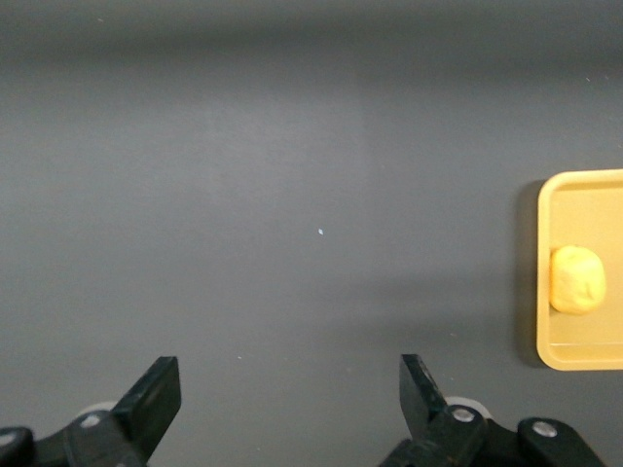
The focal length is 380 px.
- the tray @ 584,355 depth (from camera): 51 centimeters
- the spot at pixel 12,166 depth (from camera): 53 centimeters
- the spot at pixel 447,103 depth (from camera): 50 centimeters
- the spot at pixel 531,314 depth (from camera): 52 centimeters
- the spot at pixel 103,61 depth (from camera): 51 centimeters
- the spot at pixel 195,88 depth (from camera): 51 centimeters
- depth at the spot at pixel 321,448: 56 centimeters
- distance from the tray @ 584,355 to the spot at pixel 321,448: 39 centimeters
